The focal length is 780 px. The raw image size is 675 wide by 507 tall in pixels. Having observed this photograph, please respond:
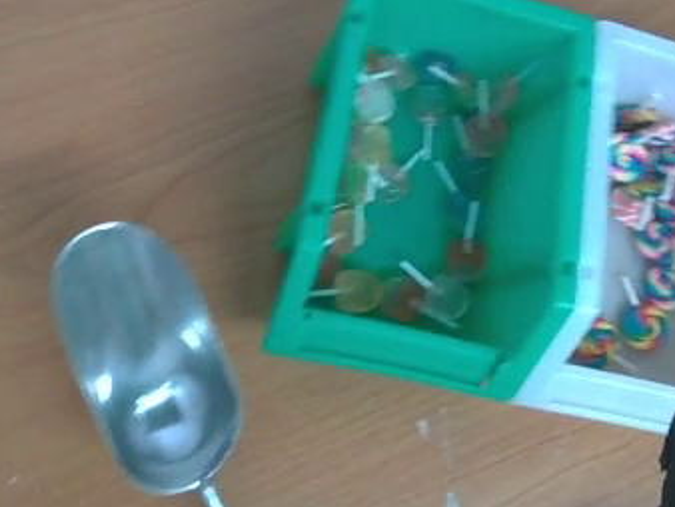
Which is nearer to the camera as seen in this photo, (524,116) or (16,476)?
(16,476)

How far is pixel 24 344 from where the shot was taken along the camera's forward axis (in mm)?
352

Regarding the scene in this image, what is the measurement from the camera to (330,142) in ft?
1.061

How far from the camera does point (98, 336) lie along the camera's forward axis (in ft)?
1.039

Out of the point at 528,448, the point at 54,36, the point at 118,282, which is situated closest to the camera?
the point at 118,282

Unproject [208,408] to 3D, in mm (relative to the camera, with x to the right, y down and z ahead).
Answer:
(-57, 68, 350)

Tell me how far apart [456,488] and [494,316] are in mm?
87

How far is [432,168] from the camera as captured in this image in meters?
0.416

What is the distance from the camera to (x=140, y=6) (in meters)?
0.392

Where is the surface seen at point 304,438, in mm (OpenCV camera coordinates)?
(-16, 87, 379)

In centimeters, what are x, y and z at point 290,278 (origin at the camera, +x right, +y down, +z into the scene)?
(-2.0, 1.0, 32.6)

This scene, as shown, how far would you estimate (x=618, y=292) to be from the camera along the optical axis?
1.408 ft

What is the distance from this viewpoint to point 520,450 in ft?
1.331

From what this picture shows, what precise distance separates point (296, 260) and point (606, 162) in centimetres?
15.0

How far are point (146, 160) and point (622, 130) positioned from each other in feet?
0.835

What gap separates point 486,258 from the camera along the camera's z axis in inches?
15.73

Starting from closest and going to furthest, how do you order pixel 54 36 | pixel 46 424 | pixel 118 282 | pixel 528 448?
pixel 118 282, pixel 46 424, pixel 54 36, pixel 528 448

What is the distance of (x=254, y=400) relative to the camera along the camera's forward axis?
1.231ft

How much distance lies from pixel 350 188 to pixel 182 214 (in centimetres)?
8.4

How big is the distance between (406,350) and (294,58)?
0.165 m

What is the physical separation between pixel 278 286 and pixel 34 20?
18.1 cm

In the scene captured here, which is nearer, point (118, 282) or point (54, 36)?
point (118, 282)

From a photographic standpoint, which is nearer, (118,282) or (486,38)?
(118,282)
